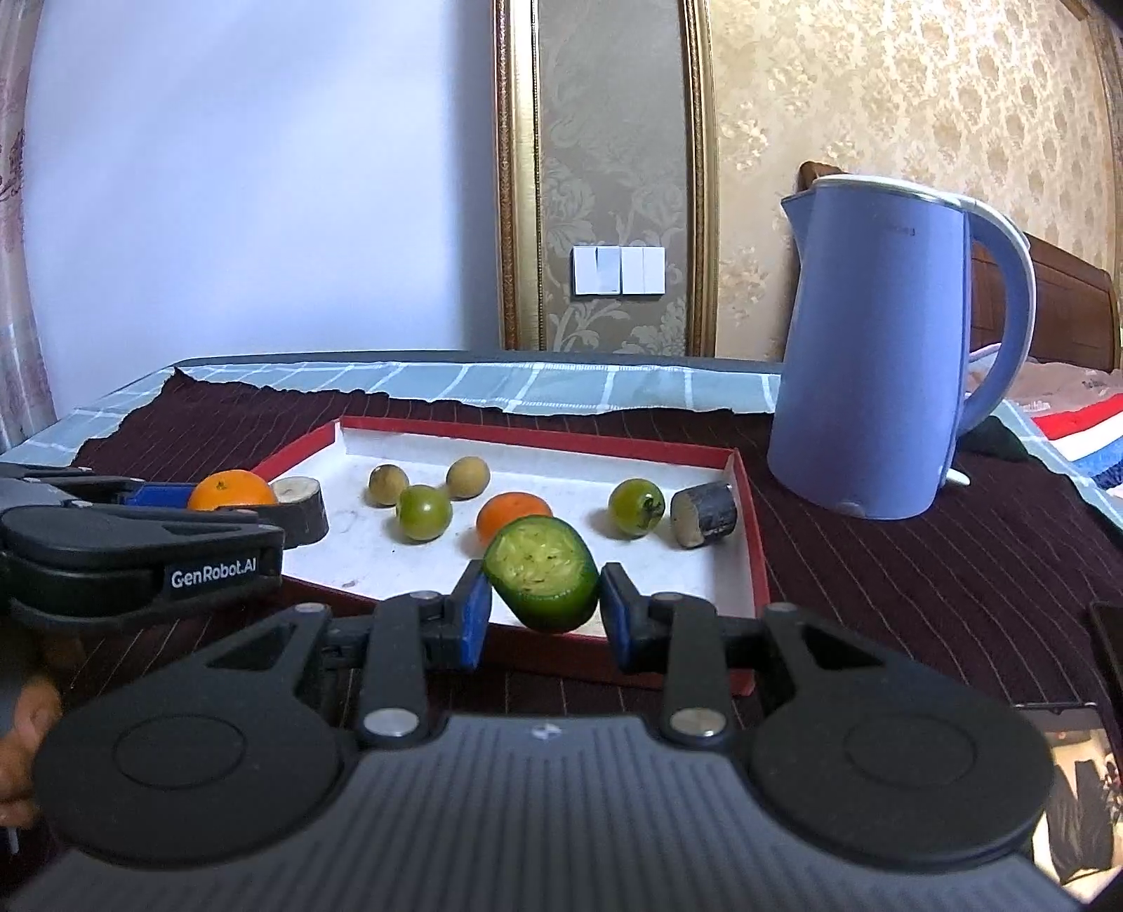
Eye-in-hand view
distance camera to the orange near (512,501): 286 millimeters
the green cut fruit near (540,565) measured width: 26 millimeters
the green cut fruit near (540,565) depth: 133 millimeters
